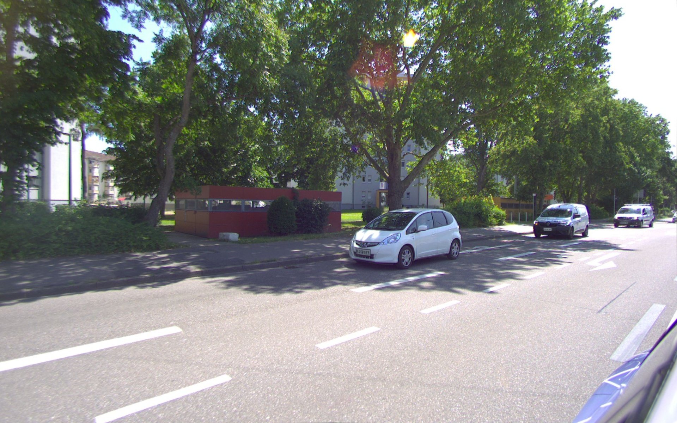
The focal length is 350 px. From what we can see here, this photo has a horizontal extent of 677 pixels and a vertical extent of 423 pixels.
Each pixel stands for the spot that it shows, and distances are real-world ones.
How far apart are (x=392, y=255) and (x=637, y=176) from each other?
1887 inches

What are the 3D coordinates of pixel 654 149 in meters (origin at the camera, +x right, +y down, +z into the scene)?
(47.27, -8.22, 51.60)

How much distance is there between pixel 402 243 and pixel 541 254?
222 inches

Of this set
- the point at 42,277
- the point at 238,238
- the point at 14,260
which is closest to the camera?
the point at 42,277

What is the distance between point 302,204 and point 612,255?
12.1 m

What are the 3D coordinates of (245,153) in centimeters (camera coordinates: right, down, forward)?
(-987, -578, 3895)

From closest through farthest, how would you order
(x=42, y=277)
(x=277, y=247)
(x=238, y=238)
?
(x=42, y=277)
(x=277, y=247)
(x=238, y=238)

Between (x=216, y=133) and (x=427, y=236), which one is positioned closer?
(x=427, y=236)

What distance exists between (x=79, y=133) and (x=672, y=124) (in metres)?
70.0

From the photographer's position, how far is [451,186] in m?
31.0

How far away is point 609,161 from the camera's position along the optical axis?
39.3 metres

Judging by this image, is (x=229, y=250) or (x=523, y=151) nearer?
(x=229, y=250)

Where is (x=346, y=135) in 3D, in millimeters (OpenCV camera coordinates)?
(811, -4533, 23049)

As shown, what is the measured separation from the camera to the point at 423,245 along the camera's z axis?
30.7 feet

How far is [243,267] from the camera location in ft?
28.3

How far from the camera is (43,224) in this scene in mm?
8925

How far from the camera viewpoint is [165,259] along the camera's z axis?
873 cm

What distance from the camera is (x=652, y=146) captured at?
47868 millimetres

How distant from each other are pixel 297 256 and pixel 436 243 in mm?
3943

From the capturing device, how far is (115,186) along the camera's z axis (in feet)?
72.9

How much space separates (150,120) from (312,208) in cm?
768

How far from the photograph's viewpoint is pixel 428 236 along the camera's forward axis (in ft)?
31.3

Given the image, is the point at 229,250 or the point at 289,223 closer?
the point at 229,250
